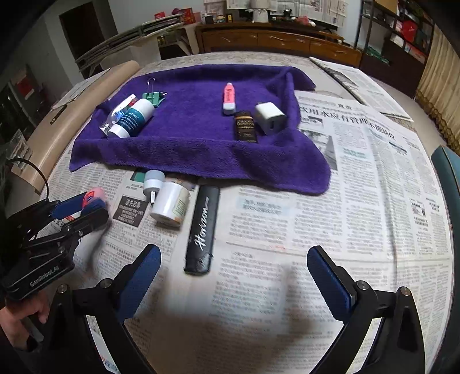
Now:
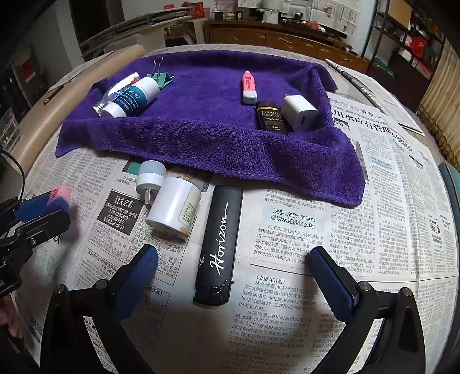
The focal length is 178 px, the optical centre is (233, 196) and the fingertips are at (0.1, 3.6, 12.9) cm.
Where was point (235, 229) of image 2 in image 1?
[214, 217]
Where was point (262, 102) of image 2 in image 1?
[238, 112]
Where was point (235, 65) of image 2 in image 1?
[219, 76]
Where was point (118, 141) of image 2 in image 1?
[125, 156]
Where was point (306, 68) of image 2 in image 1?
[281, 73]
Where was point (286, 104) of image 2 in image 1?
[257, 112]
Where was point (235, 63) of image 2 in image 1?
[219, 75]
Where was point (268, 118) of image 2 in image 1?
[241, 127]
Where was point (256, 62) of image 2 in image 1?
[237, 73]
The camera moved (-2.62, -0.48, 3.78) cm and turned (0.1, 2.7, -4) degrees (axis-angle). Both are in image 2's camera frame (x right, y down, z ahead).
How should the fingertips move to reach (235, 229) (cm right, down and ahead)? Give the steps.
In image 1: (214, 217)
Lens distortion: small
Without the rotation = (214, 217) rotated by (-0.1, -2.7, 4) degrees = (204, 216)
Shift in x = 204 − 235 = -31 px
Pixels from centre = 204 − 233 = -29 px
Depth = (focal length × move right − pixels from centre × move ahead) / shift = (178 × (-2.62) − (-29) × 3.78) / (-31) = (-466.36 − (-109.62)) / (-31) = -356.74 / (-31) = 11.5 cm
Right of the camera = (x − centre x) × depth / focal length = (235 − 233) × 11.5 / 178 = 0.1 cm
Down from the camera = (y − centre y) × depth / focal length = (229 − 196) × 11.5 / 178 = 2.1 cm
Offset = (right, down, depth) − fingertips = (0.1, 2.1, 11.5) − (0.1, 3.6, 12.9) = (0.0, -1.5, -1.4) cm
If I closed now, would that point be between the fingertips? maybe
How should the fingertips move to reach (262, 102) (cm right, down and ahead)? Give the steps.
In image 1: (238, 112)
Lens distortion: significant, but it mostly cancels in the depth
Without the rotation = (238, 112) rotated by (-0.1, -2.7, 4) degrees = (235, 113)
Shift in x = 235 − 262 = -27 px
Pixels from centre = 235 − 233 = 2 px
Depth = (focal length × move right − pixels from centre × move ahead) / shift = (178 × (-2.62) − 2 × 3.78) / (-27) = (-466.36 − 7.56) / (-27) = -473.92 / (-27) = 17.6 cm
Right of the camera ≈ 3.2 cm
Down from the camera ≈ -10.5 cm
Offset = (right, down, depth) − fingertips = (3.2, -10.5, 17.6) − (0.1, 3.6, 12.9) = (3.1, -14.1, 4.7) cm
If I closed now, would that point be between the fingertips? no
